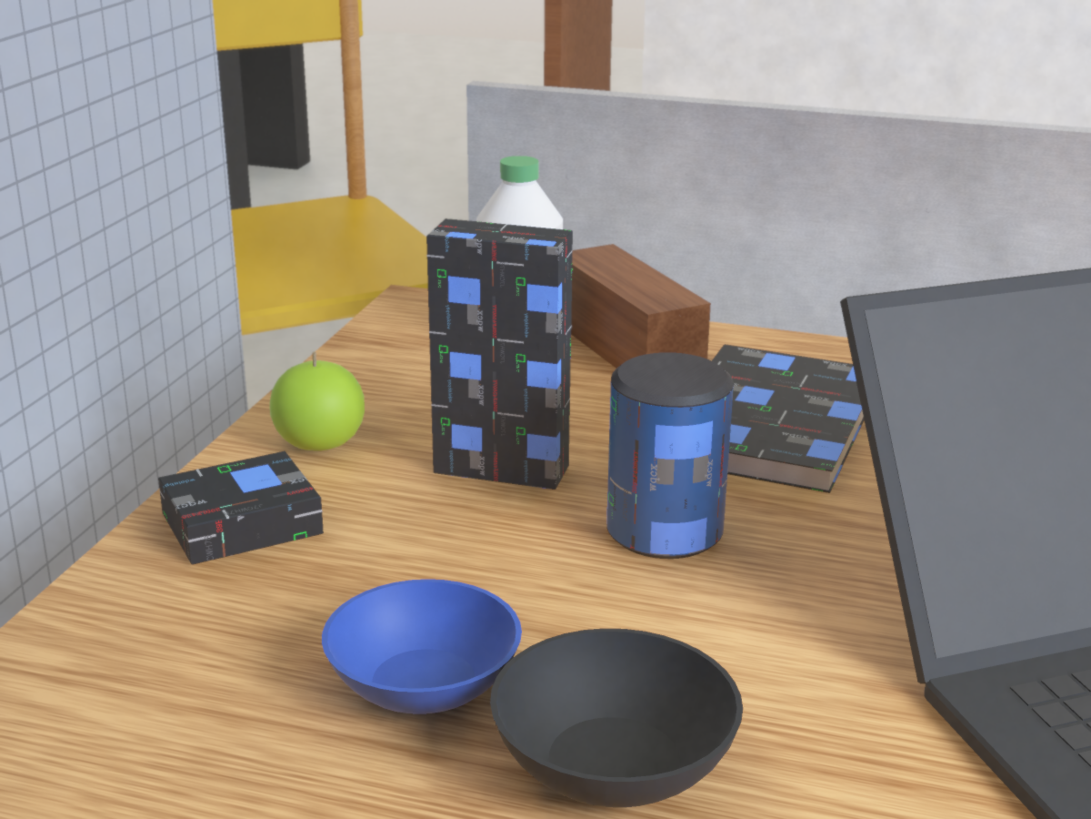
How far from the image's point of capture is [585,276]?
3.886 ft

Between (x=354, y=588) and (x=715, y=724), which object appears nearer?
(x=715, y=724)

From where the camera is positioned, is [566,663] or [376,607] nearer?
[566,663]

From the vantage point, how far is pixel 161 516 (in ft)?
3.105

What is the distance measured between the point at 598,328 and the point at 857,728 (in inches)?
19.67

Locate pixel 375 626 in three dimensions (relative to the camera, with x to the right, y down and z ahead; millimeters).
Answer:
(-93, 119, 804)

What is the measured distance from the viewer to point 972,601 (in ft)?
2.577

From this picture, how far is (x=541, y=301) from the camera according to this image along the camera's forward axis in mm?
927

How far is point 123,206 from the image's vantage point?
1.191 metres

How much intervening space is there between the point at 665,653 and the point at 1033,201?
80.6 cm

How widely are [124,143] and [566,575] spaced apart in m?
0.557

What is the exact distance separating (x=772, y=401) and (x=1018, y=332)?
27.0 centimetres

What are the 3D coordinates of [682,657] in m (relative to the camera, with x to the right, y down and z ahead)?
(0.070, 0.127, 0.750)

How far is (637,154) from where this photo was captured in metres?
1.472

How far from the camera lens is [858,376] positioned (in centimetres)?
79.7

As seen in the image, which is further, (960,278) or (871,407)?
(960,278)

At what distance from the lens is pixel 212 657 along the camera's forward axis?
0.805 metres
